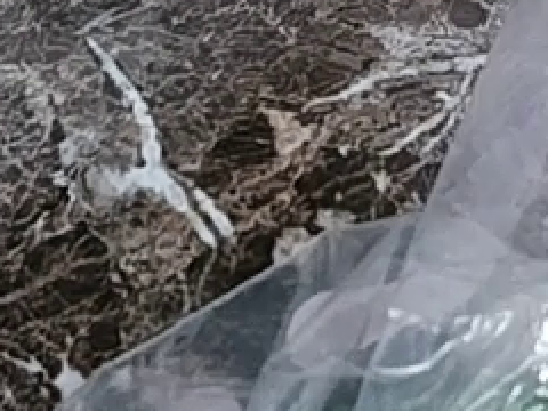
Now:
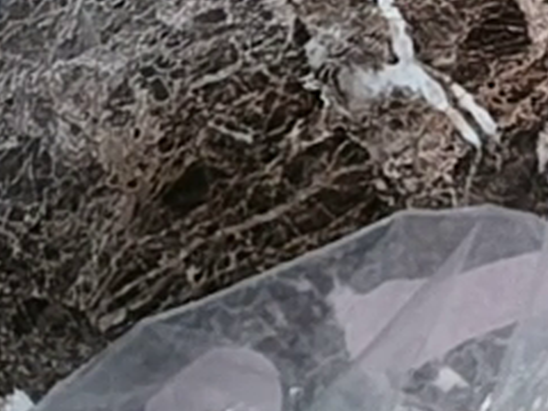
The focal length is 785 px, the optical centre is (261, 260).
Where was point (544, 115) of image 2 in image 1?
[283, 222]
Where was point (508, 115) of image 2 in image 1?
[246, 220]
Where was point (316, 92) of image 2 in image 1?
[63, 188]
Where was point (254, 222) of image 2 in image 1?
out of view
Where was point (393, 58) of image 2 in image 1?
[141, 161]
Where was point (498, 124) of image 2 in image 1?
[236, 228]
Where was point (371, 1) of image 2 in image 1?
[126, 108]
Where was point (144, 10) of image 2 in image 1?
out of view
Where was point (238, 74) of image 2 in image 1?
out of view
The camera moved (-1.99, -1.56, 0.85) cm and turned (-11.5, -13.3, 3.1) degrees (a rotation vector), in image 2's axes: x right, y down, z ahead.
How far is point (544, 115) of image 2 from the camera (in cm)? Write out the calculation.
In image 1: (283, 222)
Lens distortion: too large to triangulate
Depth by eye ≈ 18.4 cm
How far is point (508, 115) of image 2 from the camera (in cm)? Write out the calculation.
In image 1: (246, 220)
Lens distortion: too large to triangulate
Depth by eye ≈ 18.4 cm
